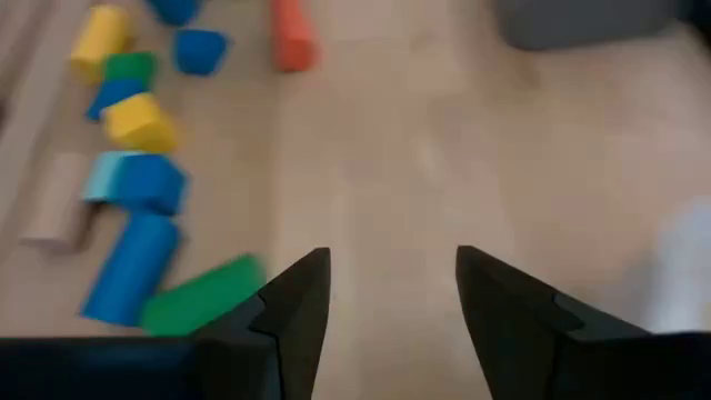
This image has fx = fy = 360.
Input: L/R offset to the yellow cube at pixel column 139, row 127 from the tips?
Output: 6.1 in to the left
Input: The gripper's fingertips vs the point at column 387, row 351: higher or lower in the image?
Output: higher
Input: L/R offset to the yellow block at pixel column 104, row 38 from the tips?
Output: 8.5 in to the left
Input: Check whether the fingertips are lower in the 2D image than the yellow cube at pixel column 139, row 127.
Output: yes
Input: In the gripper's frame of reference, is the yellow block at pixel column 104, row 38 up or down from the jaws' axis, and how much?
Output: 3.1 in up
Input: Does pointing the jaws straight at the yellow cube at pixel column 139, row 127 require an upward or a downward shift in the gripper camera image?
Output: up
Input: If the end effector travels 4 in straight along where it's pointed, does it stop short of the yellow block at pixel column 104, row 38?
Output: yes
